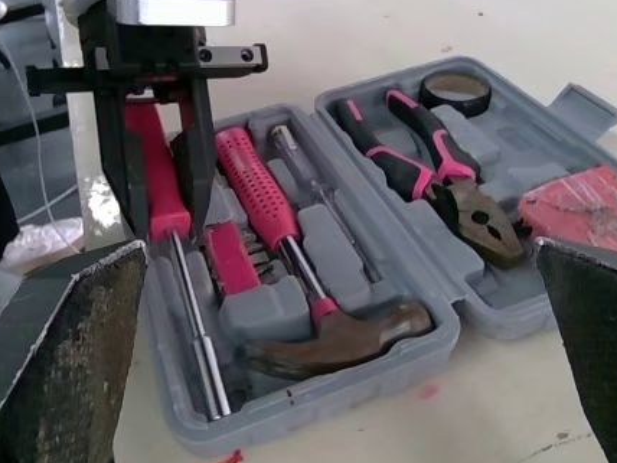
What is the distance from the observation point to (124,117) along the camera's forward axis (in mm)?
242

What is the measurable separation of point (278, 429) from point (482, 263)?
113 mm

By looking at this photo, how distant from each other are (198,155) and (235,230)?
0.044 meters

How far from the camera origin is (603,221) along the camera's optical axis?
25.4cm

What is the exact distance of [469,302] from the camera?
0.763 feet

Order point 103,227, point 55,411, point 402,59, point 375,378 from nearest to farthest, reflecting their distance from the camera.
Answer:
point 55,411
point 375,378
point 103,227
point 402,59

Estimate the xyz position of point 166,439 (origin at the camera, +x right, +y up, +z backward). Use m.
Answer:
(-0.055, -0.081, -0.218)

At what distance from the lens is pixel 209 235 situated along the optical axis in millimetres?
274

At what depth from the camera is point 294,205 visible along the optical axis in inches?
11.62

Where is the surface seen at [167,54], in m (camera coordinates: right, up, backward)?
(-0.057, 0.072, -0.226)

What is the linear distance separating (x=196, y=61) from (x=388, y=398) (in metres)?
0.158

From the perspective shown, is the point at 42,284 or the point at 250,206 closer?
the point at 42,284

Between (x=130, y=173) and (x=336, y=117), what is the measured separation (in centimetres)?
15.2

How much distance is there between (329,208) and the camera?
0.938 ft

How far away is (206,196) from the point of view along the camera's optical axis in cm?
25.6

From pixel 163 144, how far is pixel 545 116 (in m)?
0.210

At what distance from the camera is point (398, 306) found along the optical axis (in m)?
0.241

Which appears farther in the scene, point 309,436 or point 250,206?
point 250,206

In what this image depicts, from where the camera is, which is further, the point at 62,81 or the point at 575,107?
the point at 575,107

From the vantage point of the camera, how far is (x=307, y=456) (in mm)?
210

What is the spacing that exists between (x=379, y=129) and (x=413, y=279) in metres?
0.120

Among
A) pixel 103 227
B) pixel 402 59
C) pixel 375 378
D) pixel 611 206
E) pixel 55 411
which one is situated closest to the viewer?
pixel 55 411

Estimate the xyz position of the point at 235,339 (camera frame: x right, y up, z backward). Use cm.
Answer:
(-3.1, -4.5, -23.7)
